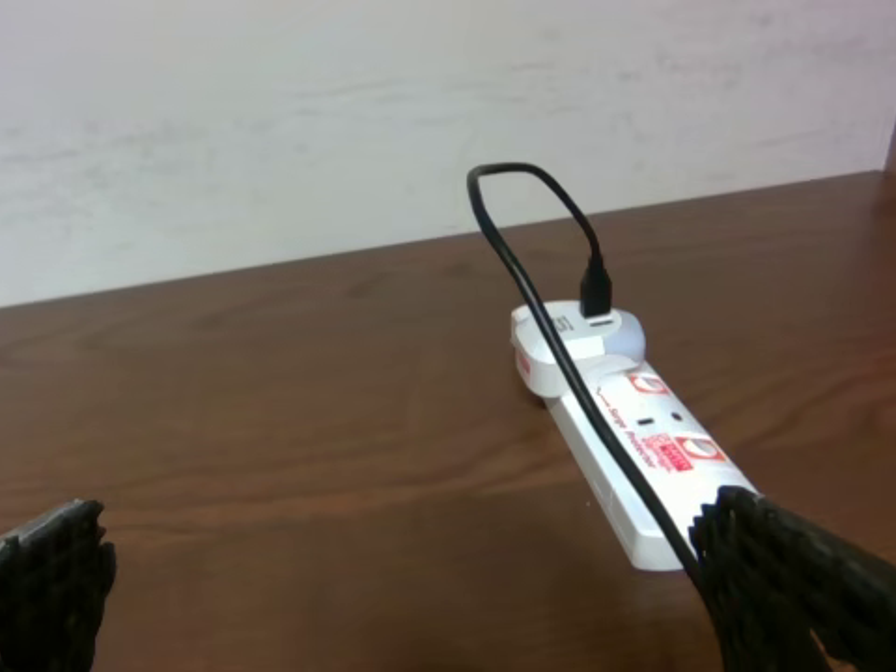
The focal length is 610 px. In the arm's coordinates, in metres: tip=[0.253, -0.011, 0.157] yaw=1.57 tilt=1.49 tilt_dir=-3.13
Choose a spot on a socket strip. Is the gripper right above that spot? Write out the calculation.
Socket strip: pixel (637, 439)
Spot straight below the gripper: below the image
Gap right in the image ~ 0.105 m
Gap up in the image ~ 0.171 m
Image right, in the arm's axes = (cos(yaw), sin(yaw)) = (cos(1.57), sin(1.57)) = (0.001, 1.000)
Image up, in the arm's axes = (-sin(yaw), cos(yaw)) = (-1.000, 0.001)
Move = gap right * image right + gap up * image up = 0.105 * (0.001, 1.000) + 0.171 * (-1.000, 0.001) = (-0.171, 0.105) m
Goal = tip + move = (0.253, -0.011) + (-0.171, 0.105) = (0.082, 0.094) m
Distance to move = sqrt((-0.171)**2 + 0.105**2) = 0.201 m
Lined up (within 0.02 m)? 0.201 >= 0.02, so no
